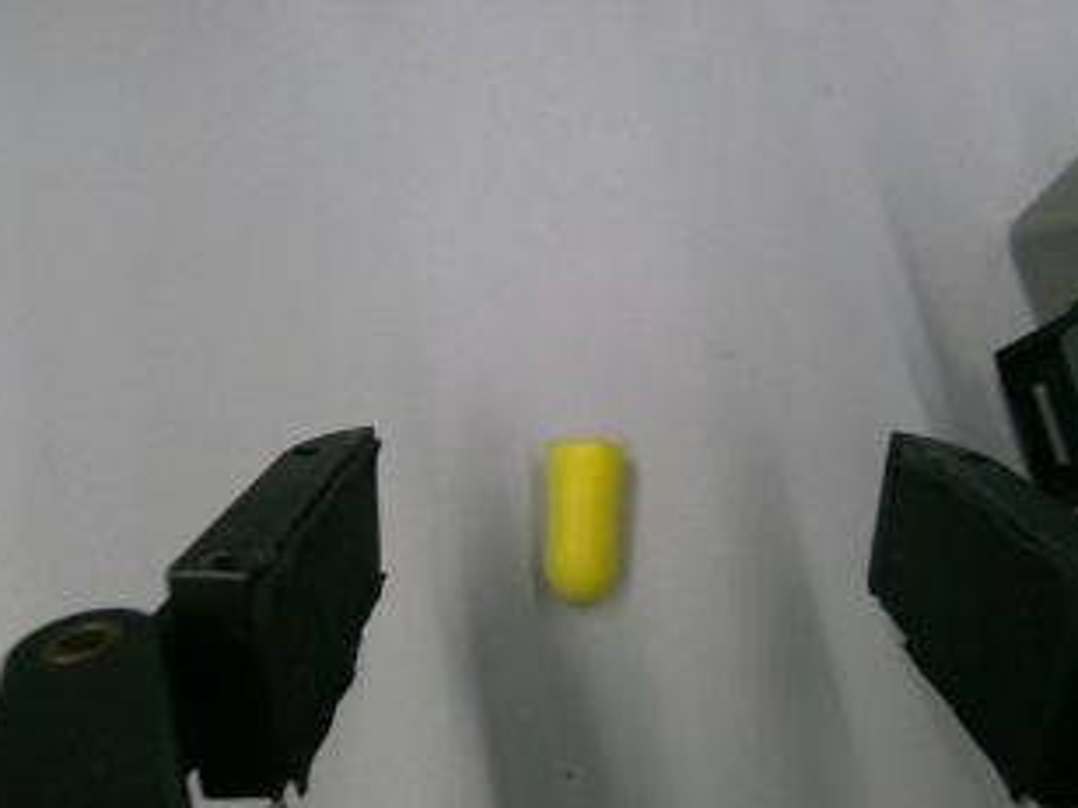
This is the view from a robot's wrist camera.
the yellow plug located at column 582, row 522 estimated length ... 2.4 cm
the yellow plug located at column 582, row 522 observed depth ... 11.6 cm
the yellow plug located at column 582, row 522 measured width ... 1.1 cm
